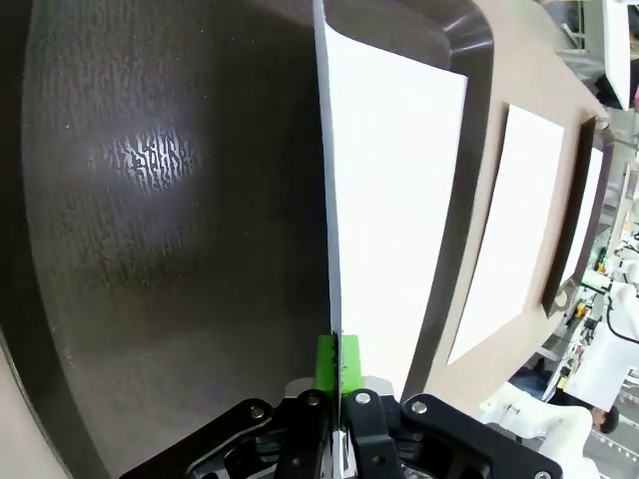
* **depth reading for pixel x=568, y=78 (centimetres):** 39.1
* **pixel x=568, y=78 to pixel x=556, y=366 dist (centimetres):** 222.6
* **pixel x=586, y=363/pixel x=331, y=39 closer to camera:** pixel x=331, y=39
